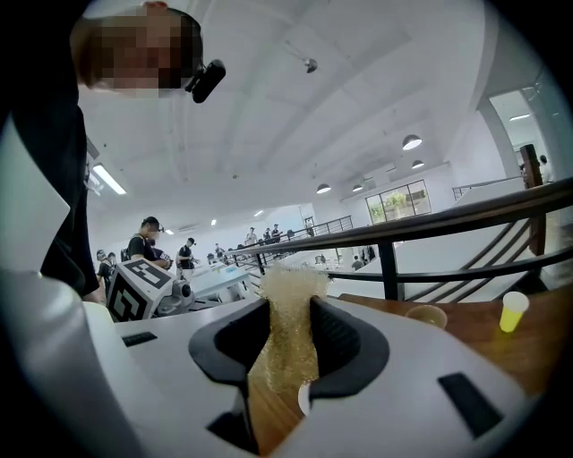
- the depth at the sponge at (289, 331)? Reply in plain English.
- The depth is 0.10 m.
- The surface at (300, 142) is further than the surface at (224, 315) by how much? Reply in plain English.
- About 3.23 m further away.
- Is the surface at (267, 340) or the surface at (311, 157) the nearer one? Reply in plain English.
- The surface at (267, 340) is the nearer one.
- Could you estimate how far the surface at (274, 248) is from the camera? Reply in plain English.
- The surface at (274, 248) sits about 1.14 m away.
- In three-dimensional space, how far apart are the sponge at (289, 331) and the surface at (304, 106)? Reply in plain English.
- Roughly 3.47 m in a straight line.
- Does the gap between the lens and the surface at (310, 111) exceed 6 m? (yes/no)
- No
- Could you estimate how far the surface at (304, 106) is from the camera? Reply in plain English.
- Maybe 2.23 m.
